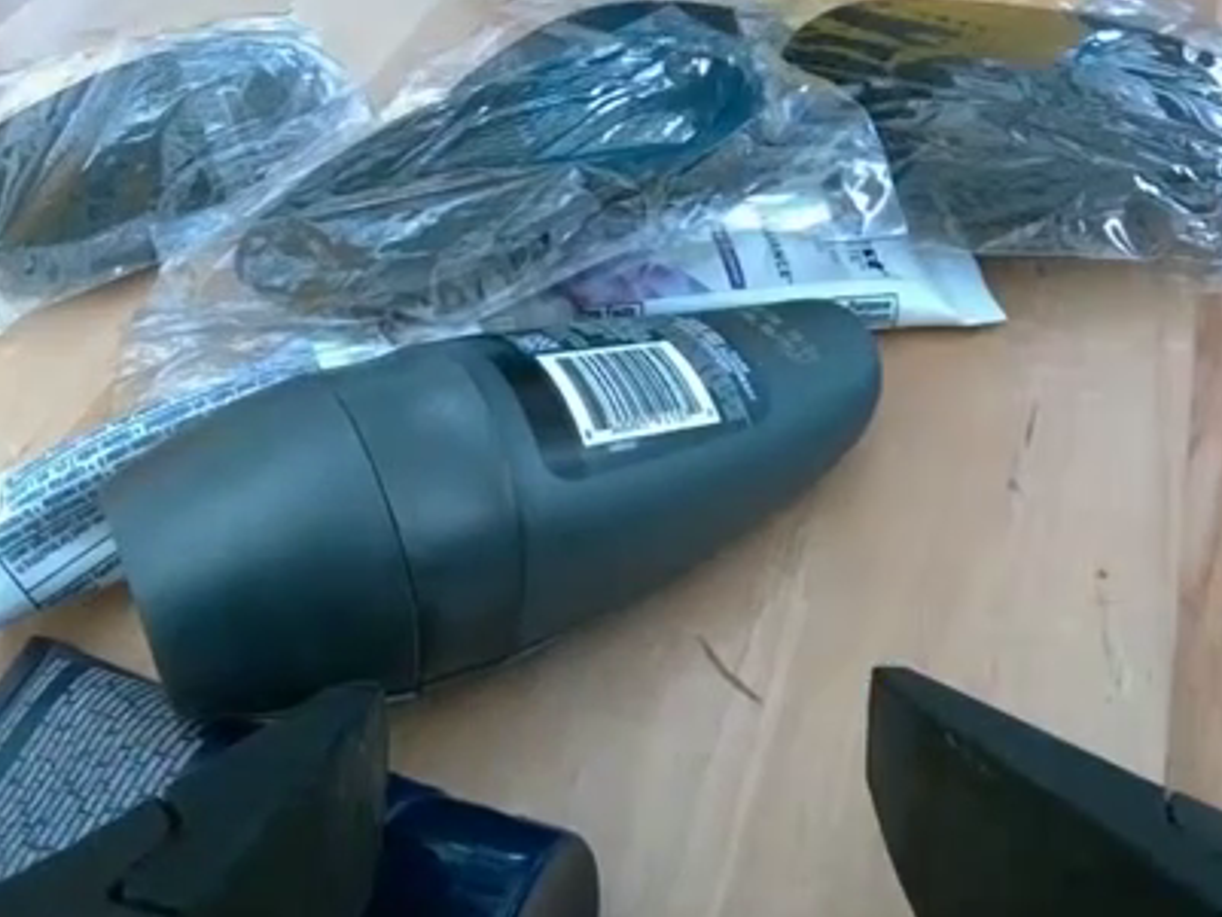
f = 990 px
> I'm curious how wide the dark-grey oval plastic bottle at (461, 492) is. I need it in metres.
0.041 m
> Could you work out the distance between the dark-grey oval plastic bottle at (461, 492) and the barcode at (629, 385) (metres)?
0.029 m
